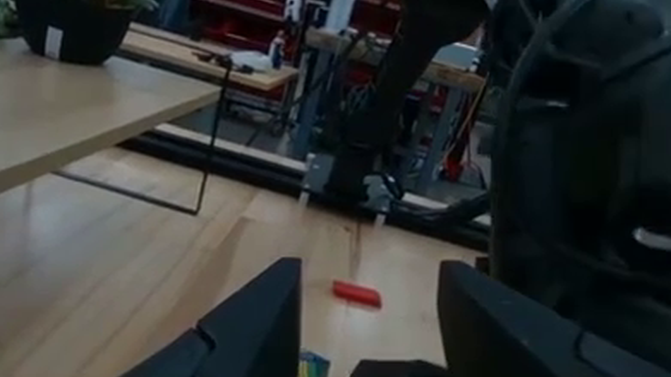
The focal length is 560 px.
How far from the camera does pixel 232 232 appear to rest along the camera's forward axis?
0.608 m

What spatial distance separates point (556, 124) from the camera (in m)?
0.204

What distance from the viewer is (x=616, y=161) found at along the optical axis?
0.176 metres

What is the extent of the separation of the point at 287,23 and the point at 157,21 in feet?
4.102

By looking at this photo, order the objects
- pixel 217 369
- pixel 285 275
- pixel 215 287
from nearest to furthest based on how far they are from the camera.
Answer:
pixel 217 369 < pixel 285 275 < pixel 215 287

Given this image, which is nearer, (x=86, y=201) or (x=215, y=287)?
(x=215, y=287)

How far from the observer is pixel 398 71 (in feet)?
1.994

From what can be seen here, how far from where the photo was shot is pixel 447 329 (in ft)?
0.323

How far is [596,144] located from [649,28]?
0.307 ft

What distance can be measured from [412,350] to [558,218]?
317 millimetres

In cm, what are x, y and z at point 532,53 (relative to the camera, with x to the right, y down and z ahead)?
(8.0, -5.5, 22.6)

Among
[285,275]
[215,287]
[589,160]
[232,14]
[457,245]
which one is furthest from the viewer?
[232,14]

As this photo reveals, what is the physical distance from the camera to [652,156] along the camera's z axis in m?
0.170

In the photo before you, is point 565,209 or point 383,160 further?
point 383,160

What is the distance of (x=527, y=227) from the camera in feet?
0.665

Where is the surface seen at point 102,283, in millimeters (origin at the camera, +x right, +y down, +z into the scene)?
(-191, 78, 448)

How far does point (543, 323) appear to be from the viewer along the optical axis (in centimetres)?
7.6

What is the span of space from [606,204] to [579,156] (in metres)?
0.019

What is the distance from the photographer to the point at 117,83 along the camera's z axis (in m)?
0.482

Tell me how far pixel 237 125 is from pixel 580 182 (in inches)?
131.56

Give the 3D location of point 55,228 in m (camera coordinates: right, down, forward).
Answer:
(-0.260, 0.038, 0.510)

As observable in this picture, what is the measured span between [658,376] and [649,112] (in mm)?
134
